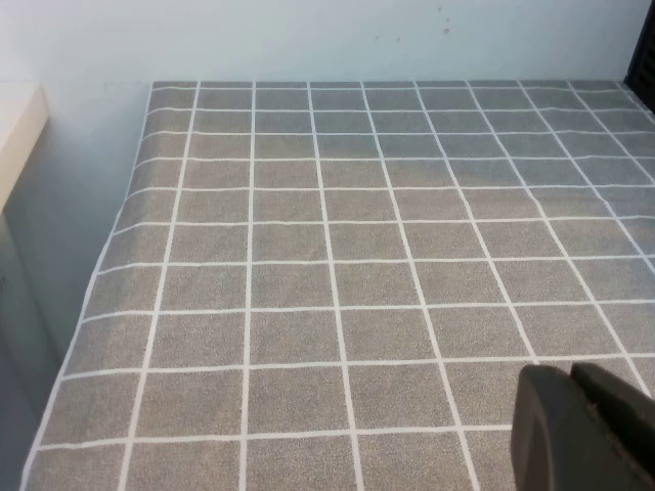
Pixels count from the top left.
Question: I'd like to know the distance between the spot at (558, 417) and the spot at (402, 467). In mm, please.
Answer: 204 millimetres

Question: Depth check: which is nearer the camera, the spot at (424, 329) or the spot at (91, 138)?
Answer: The spot at (424, 329)

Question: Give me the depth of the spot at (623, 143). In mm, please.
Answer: 522 millimetres

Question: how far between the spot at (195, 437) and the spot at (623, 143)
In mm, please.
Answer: 427 millimetres

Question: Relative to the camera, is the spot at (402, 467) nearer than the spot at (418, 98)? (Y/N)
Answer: Y

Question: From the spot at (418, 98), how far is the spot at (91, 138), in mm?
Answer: 316 millimetres

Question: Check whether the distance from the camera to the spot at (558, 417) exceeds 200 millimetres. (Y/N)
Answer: N

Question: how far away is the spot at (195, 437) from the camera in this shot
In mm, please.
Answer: 290 millimetres

